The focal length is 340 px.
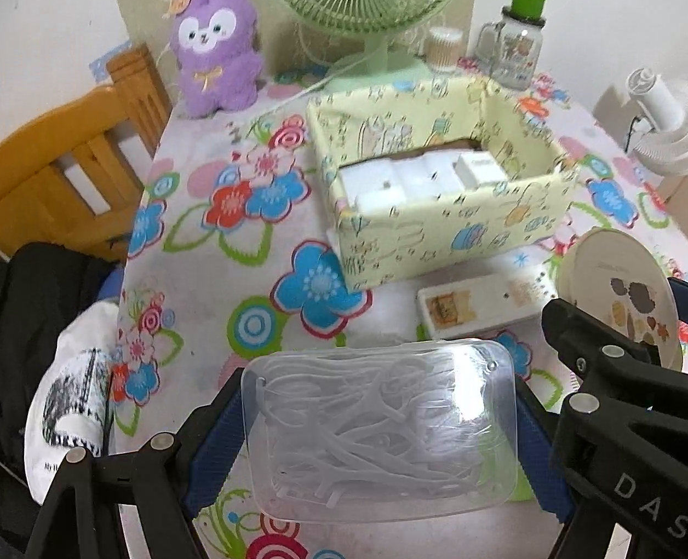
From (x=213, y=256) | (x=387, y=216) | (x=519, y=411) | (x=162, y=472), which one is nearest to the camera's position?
(x=162, y=472)

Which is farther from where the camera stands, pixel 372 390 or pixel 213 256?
pixel 213 256

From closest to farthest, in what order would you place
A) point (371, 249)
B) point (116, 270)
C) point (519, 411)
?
point (519, 411) → point (371, 249) → point (116, 270)

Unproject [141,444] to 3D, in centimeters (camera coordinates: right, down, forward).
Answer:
(-18.0, 14.0, 22.7)

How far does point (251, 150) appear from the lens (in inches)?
15.46

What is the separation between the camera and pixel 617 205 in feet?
1.028

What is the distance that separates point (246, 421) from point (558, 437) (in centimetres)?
9.4

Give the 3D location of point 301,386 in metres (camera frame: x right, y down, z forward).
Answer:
(-0.014, 0.035, 0.107)

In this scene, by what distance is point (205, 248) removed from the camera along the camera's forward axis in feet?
1.056

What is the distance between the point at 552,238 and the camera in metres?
0.296

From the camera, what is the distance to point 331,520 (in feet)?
0.289

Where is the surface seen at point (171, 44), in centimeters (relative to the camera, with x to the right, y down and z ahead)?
(-27.7, -35.9, 37.3)

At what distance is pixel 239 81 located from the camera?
1.358 ft

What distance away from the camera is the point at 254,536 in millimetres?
190

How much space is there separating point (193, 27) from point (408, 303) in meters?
0.475

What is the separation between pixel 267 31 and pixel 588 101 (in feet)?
2.594

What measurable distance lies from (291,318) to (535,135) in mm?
270

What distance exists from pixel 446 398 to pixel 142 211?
40.9 centimetres

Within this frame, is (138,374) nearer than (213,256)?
Yes

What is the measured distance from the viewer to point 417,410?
0.325 ft

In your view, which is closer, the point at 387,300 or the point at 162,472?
the point at 162,472

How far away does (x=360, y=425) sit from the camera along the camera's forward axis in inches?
3.93
